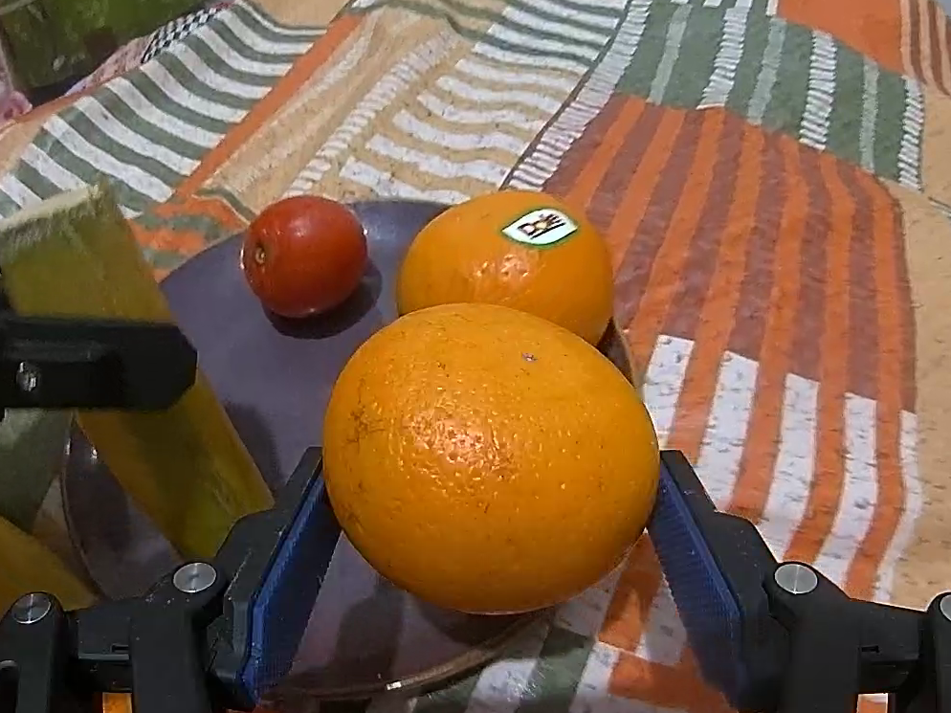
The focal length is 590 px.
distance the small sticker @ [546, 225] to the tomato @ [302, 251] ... 8.5 cm.
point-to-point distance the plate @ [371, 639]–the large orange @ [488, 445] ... 8.4 cm.
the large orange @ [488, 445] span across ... 5.6 cm.
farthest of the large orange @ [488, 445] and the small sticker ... The small sticker.
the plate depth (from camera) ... 13.1 cm.
